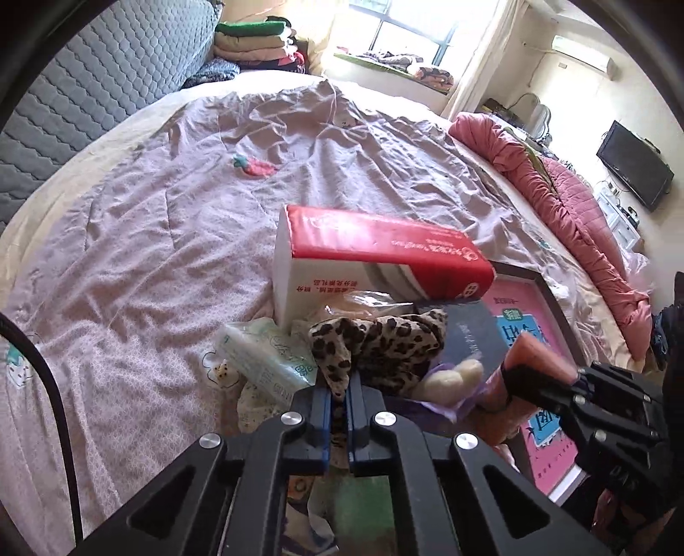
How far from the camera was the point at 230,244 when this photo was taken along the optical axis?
23.7cm

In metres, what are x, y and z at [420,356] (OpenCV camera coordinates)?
(0.040, 0.028, 0.123)

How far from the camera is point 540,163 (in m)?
0.821

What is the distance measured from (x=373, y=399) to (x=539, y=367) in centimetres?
9.7

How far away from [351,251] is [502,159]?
42.46 inches

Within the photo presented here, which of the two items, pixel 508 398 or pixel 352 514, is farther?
pixel 508 398

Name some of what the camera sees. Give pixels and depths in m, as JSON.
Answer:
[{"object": "leopard-print cloth", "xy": [384, 347], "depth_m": 0.117}, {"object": "pale tissue packet", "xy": [265, 359], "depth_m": 0.137}]

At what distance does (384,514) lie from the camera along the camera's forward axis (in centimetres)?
10.9

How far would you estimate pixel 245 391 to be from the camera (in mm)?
156

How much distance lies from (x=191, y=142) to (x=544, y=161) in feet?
4.634

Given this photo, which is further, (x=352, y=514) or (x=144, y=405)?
(x=144, y=405)

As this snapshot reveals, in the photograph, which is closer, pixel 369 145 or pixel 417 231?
pixel 417 231

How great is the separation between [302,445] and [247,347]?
8.4cm

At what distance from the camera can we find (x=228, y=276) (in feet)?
0.712

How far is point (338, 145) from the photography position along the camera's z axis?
43.7 centimetres

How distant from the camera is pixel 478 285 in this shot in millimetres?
203

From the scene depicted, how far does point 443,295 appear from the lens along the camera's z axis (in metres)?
0.196

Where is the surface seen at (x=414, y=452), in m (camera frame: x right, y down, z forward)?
(0.021, 0.043, 0.063)
